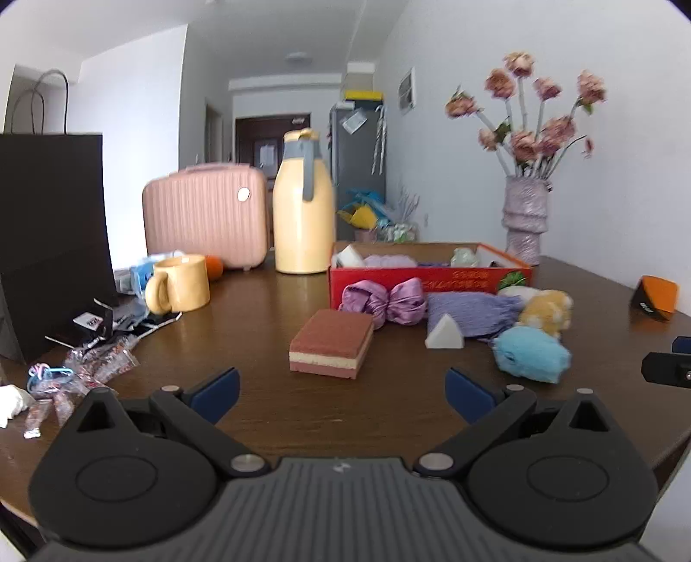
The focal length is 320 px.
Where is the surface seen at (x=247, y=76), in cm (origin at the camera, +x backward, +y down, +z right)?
(-365.4, -297.0, -134.8)

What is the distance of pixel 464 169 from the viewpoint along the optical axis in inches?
58.70

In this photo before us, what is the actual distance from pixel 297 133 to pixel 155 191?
1.119 feet

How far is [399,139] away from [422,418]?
2.746 meters

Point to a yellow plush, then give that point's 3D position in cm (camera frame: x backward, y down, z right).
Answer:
(547,311), at (-33.2, 2.6, 24.3)

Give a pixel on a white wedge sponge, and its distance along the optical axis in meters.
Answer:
(445, 332), 0.354 meters

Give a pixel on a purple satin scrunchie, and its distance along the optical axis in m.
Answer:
(381, 301), 0.414 m

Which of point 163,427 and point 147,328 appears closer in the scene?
point 163,427

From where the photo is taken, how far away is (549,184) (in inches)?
27.19

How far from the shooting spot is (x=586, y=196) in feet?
2.305

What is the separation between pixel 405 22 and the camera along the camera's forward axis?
6.393 feet

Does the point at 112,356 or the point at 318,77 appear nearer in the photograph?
the point at 112,356

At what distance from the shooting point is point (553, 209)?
863mm

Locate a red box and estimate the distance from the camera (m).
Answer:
[426, 279], 0.443 m

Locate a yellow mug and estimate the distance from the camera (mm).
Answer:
(180,283), 457 mm

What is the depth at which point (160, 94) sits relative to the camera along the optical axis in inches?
84.97

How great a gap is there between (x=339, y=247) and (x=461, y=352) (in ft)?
1.207

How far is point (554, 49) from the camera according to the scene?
652mm

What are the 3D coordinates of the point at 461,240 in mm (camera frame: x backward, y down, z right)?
(-1594, -259, 613)

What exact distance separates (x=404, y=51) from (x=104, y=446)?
2.887 metres

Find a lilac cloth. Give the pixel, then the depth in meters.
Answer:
(471, 313), 0.377 meters

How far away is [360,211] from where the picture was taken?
283.4 centimetres

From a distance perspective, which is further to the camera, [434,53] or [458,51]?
[434,53]
